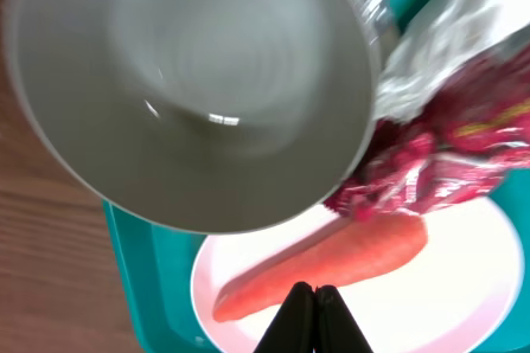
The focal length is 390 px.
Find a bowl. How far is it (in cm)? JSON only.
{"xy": [191, 56], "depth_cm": 16.0}
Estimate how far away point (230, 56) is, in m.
0.16
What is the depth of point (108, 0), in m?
0.14
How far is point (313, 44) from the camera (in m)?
0.15
